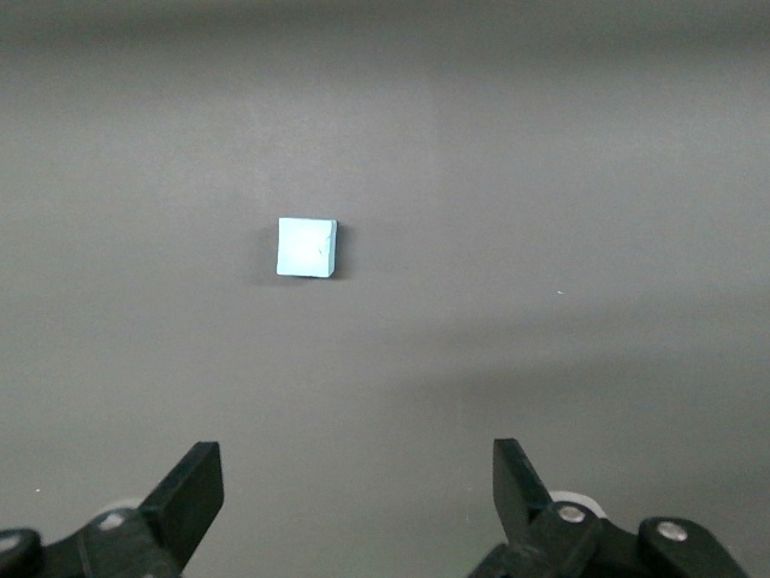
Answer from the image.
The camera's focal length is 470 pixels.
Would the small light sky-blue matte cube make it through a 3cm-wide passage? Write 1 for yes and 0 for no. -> 0
